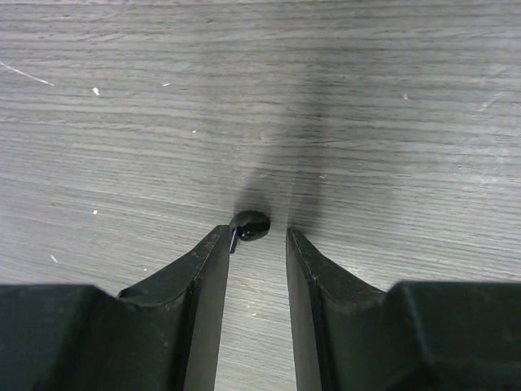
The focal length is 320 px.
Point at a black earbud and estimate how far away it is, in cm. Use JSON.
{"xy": [248, 224], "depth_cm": 14.6}
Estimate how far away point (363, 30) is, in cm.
10.2
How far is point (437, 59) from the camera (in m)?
0.10
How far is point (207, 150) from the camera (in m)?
0.14
